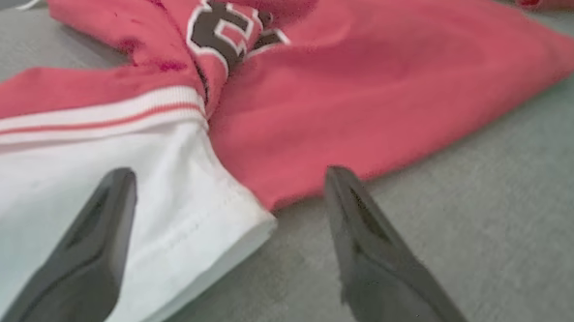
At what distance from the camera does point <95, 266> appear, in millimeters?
roughly 75 mm
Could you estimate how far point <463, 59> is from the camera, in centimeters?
roughly 25.2 cm
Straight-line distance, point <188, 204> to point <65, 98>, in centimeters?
roughly 6.7 cm
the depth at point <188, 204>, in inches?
roughly 5.7 in
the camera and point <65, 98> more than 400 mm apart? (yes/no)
no
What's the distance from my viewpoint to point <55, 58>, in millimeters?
roughly 239 mm
